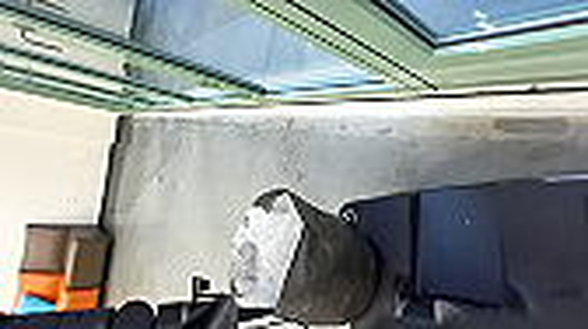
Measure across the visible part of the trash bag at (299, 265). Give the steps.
Real size ≈ 34.8 cm
Edge pixels: (236, 234), (368, 300)
Size in the image = √((368 - 236)² + (300 - 234)²) = 148 px
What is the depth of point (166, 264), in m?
2.291
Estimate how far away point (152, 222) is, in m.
2.619
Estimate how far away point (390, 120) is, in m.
1.136
